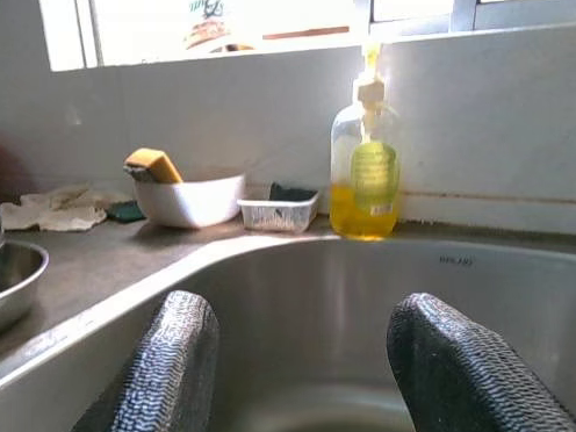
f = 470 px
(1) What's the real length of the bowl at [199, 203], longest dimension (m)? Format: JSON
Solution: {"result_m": 0.110}
